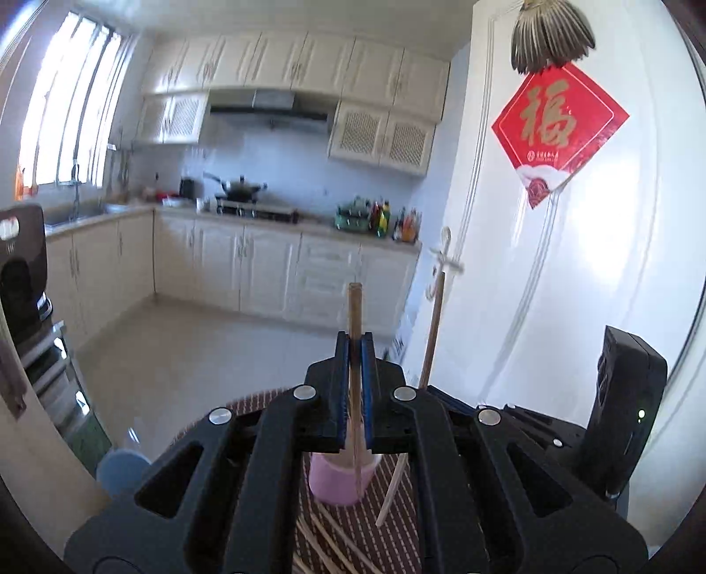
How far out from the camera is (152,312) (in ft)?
5.402

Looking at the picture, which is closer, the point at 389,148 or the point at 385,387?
the point at 385,387

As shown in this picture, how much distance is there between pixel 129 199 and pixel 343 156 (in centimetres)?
188.0

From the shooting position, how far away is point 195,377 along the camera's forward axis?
4.045 feet

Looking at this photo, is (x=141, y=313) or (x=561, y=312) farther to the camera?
(x=141, y=313)

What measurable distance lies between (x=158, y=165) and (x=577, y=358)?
302.8 centimetres

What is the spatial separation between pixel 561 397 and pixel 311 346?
1.625 m

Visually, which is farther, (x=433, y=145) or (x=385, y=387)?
(x=433, y=145)

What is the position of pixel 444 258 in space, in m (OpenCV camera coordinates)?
(0.278, -0.048, 0.833)

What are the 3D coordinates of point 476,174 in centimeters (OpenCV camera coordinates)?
(35.5, -29.2, 71.8)

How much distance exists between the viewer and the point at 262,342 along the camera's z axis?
5.662 feet

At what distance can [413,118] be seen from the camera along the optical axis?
1.819m

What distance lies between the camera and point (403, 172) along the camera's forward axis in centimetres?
214.5

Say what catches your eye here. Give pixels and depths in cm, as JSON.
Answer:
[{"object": "pink cup", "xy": [338, 484], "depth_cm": 24.5}]

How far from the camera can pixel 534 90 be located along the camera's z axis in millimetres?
449

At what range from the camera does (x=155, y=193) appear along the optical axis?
6.293ft

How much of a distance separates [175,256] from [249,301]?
2.236 feet

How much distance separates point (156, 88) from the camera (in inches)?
56.81
